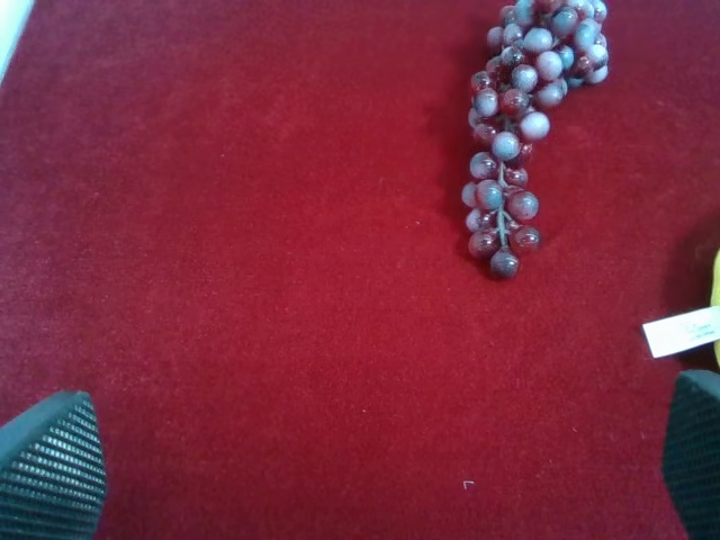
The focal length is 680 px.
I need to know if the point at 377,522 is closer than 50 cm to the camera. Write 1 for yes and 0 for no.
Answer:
1
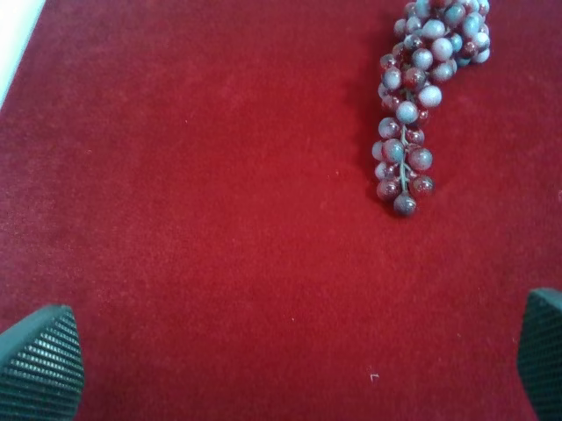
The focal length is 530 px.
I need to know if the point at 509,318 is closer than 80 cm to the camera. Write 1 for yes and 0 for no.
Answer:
1
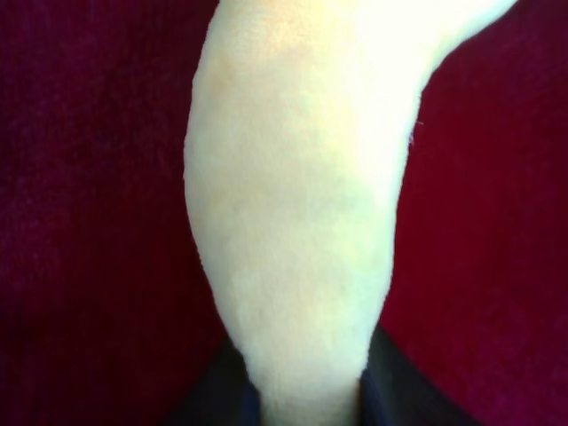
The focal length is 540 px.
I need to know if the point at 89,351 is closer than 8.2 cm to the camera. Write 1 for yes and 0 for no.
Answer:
0
